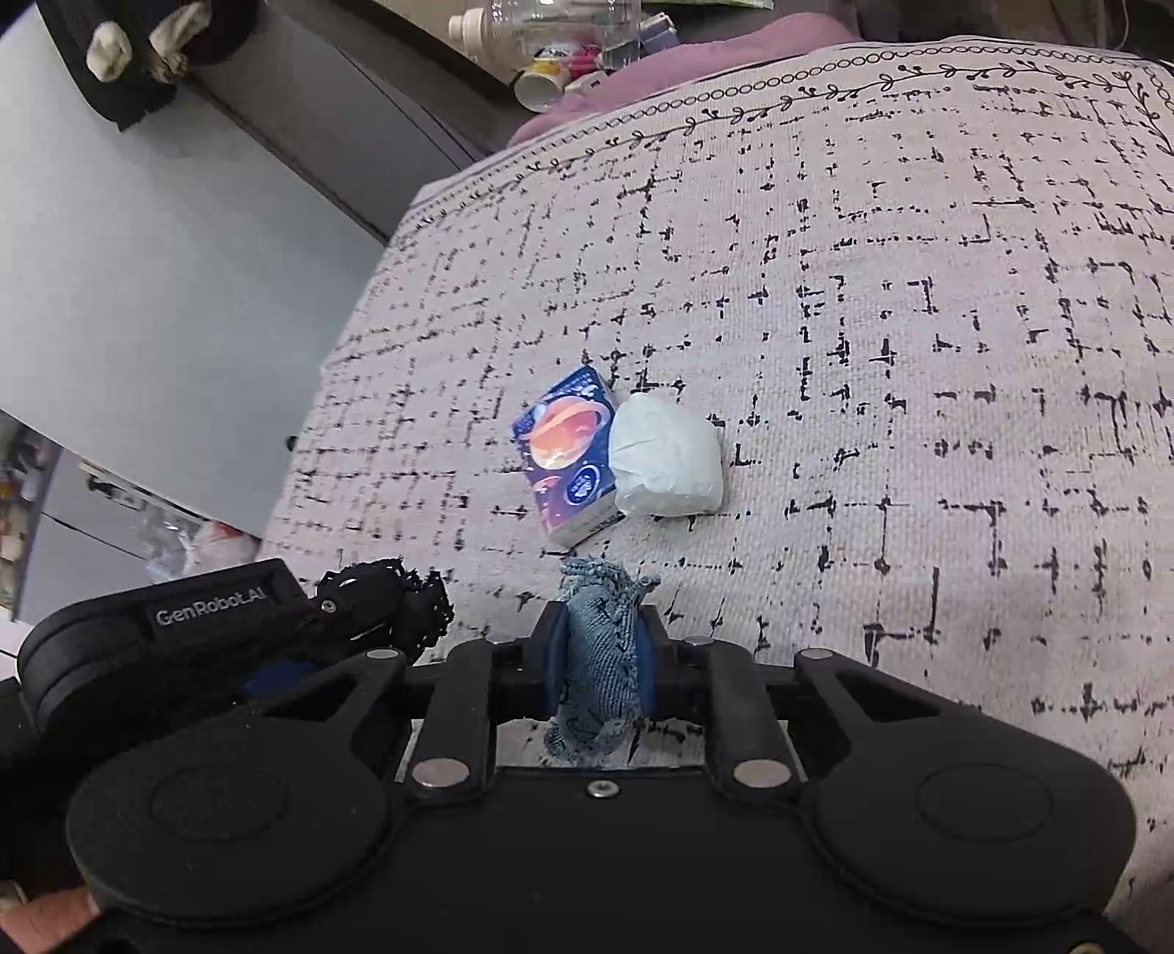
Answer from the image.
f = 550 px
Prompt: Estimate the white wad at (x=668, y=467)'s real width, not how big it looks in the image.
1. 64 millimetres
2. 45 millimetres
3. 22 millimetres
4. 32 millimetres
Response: 2. 45 millimetres

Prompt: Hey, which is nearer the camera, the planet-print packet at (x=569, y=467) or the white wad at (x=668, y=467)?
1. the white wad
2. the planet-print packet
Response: 1. the white wad

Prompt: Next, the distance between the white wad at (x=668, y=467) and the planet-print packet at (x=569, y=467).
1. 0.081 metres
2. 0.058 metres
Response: 2. 0.058 metres

